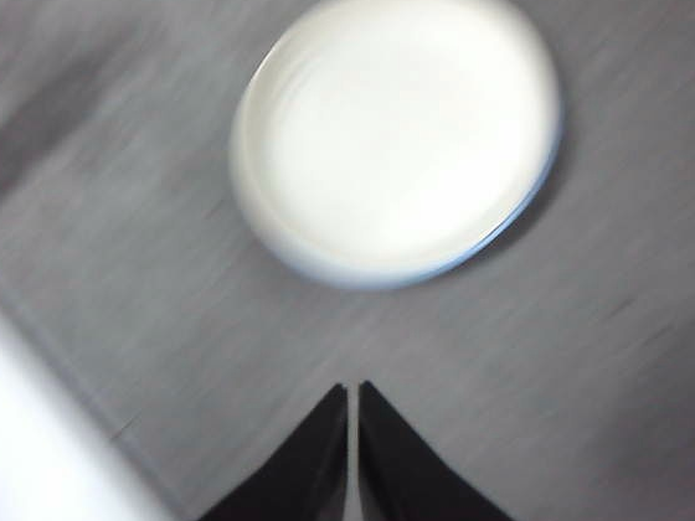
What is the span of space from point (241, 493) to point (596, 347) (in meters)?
0.282

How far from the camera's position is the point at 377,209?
37.1 cm

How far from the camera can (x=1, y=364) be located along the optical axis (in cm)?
40.4

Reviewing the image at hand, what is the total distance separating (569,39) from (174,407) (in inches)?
14.39

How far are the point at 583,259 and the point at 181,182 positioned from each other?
28.8cm

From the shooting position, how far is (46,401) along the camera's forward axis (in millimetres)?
384

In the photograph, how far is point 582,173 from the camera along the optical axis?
0.354 metres

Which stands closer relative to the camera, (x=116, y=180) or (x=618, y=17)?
(x=618, y=17)

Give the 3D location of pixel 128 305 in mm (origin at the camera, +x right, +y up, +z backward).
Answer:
(-155, -32, -398)

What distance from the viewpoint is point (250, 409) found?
1.148 ft

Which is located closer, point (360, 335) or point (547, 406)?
point (547, 406)

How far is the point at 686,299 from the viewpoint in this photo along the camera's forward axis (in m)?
0.312

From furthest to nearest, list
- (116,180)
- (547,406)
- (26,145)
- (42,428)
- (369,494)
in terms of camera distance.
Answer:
(26,145)
(116,180)
(42,428)
(547,406)
(369,494)

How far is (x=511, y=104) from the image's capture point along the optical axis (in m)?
0.368

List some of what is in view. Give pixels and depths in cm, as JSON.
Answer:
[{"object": "round matte cream white plate", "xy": [397, 128], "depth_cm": 39.1}]

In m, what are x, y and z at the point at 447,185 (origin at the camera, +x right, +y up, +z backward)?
(0.065, 0.049, -0.364)

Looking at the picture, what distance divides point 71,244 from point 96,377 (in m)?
0.110

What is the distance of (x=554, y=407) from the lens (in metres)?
0.309
